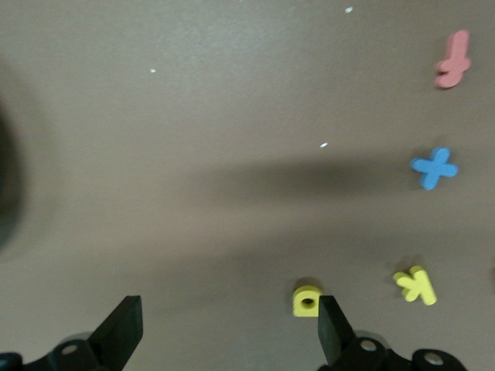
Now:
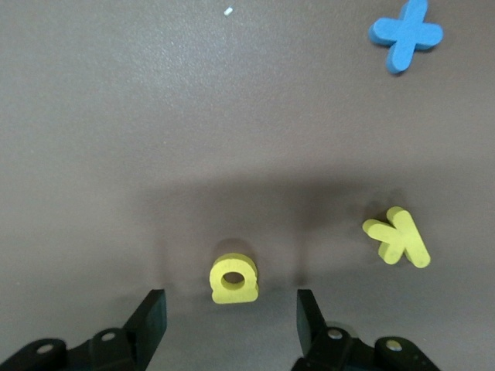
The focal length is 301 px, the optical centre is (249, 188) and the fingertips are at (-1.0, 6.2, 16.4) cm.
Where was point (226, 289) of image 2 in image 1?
[303, 308]
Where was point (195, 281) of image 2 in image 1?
[280, 301]
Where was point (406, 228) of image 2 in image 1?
[422, 281]
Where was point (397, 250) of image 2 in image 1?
[415, 293]
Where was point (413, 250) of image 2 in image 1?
[426, 294]
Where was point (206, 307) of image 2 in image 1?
[287, 317]
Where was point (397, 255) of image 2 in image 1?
[414, 296]
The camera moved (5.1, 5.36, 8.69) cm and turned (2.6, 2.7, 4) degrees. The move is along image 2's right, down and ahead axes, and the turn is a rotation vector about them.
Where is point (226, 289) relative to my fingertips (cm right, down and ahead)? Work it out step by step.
Same point in image 1: (303, 308)
Lens distortion: small
With the camera's turn undone = (303, 308) rotated by (-2.6, -2.7, -4) degrees = (298, 319)
Shift in x = 298 - 226 = 72 px
Pixels from centre = 298 - 249 = 49 px
Depth = (focal length · move right - pixels from centre · move ahead) / shift = (301 · 5.1 - 49 · 8.69) / 72 = (1535.1 - 425.81) / 72 = 1109.29 / 72 = 15.4 cm
Right of the camera = (x - centre x) · depth / focal length = (226 - 249) · 15.4 / 301 = -1.2 cm
Down from the camera = (y - centre y) · depth / focal length = (289 - 188) · 15.4 / 301 = 5.2 cm
Offset = (right, down, depth) - fingertips = (-1.2, 5.2, 15.4) - (-1.0, 6.2, 16.4) = (-0.2, -1.0, -1.0) cm
Is that point where the fingertips would close? maybe
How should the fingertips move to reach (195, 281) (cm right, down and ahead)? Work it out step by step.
Same point in image 1: (280, 301)
Lens distortion: small
With the camera's turn undone = (280, 301) rotated by (-2.6, -2.7, -4) degrees = (275, 314)
Shift in x = 275 - 195 = 80 px
Pixels from centre = 275 - 249 = 26 px
Depth = (focal length · move right - pixels from centre · move ahead) / shift = (301 · 5.1 - 26 · 8.69) / 80 = (1535.1 - 225.94) / 80 = 1309.16 / 80 = 16.4 cm
Right of the camera = (x - centre x) · depth / focal length = (195 - 249) · 16.4 / 301 = -2.9 cm
Down from the camera = (y - centre y) · depth / focal length = (281 - 188) · 16.4 / 301 = 5.1 cm
Offset = (right, down, depth) - fingertips = (-2.9, 5.1, 16.4) - (-1.0, 6.2, 16.4) = (-1.9, -1.1, 0.0) cm
Is that point where the fingertips would close? maybe
